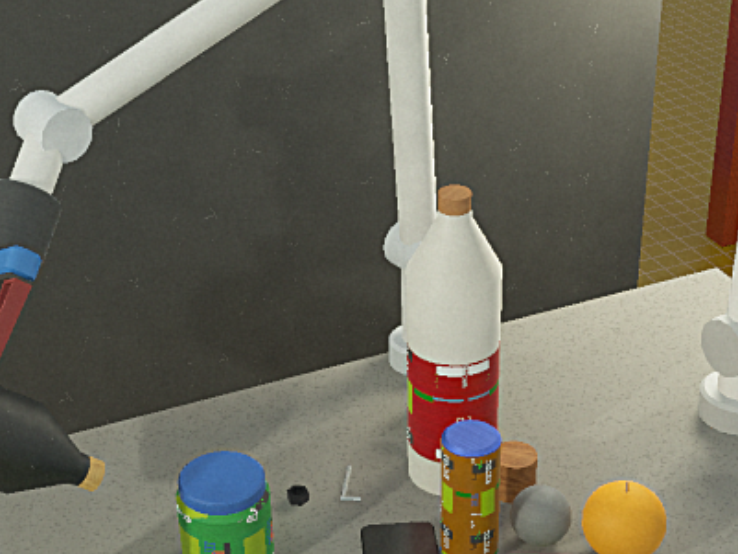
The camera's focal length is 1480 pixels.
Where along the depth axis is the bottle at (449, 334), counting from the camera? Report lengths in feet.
Approx. 4.5ft.

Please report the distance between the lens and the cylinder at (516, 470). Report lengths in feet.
Approx. 4.7ft.

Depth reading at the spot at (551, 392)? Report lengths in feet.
Approx. 5.3ft.

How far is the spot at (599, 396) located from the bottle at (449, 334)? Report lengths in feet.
Approx. 1.0ft.

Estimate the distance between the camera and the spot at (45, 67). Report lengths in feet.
Approx. 5.1ft.

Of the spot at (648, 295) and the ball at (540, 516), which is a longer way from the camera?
The spot at (648, 295).

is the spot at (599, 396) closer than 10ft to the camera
Yes.

